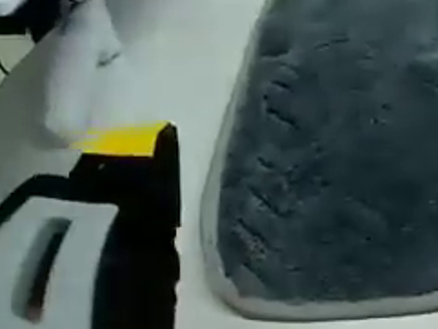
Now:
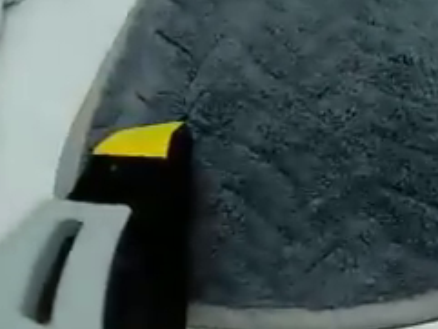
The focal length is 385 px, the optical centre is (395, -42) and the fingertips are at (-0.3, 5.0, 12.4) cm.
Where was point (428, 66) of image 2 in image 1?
out of view
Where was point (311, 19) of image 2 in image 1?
[391, 98]
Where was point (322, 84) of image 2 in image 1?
[401, 148]
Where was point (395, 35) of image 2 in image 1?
out of view
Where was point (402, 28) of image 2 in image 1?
out of view
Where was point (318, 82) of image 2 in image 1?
[398, 147]
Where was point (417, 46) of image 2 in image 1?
out of view
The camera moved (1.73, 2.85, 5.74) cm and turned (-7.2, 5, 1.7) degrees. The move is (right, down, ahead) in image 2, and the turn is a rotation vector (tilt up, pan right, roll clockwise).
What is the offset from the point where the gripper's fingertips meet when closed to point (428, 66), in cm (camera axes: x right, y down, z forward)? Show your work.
Same point in image 1: out of view, so can't triangulate
Estimated depth ≈ 14.1 cm
Right of the camera = (x − centre x) × depth / focal length = (428 − 395) × 14.1 / 385 = 1.2 cm
Down from the camera = (y − centre y) × depth / focal length = (66 − (-42)) × 14.1 / 385 = 4.0 cm
From the fingertips = (right, down, depth) − fingertips = (1.2, 4.0, 14.1) − (-0.3, 5.0, 12.4) = (1.5, -1.0, 1.7) cm
Between the fingers? no
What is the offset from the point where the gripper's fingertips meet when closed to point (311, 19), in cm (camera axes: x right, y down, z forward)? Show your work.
Same point in image 1: (391, 98)
Lens distortion: small
Corrected for the turn = (391, 98) rotated by (7.2, -5, -1.7) degrees = (361, 46)
Disparity in x = 361 − 311 = 50 px
Pixels from centre = 361 − 395 = -34 px
Depth = (focal length × move right − pixels from centre × move ahead) / disparity = (385 × 1.73 − (-34) × 5.74) / 50 = (666.05 − (-195.16)) / 50 = 861.21 / 50 = 17.2 cm
Right of the camera = (x − centre x) × depth / focal length = (311 − 395) × 17.2 / 385 = -3.8 cm
Down from the camera = (y − centre y) × depth / focal length = (19 − (-42)) × 17.2 / 385 = 2.7 cm
From the fingertips = (right, down, depth) − fingertips = (-3.8, 2.7, 17.2) − (-0.3, 5.0, 12.4) = (-3.5, -2.3, 4.8) cm
Between the fingers? no
